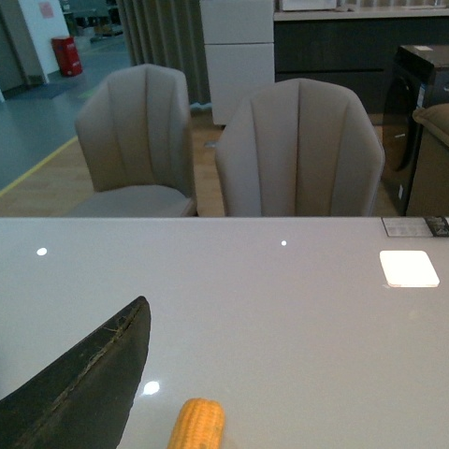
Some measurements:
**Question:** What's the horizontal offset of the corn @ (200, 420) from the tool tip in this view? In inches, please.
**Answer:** left 3.2

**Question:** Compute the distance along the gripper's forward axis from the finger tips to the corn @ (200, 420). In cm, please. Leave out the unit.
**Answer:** 14.9

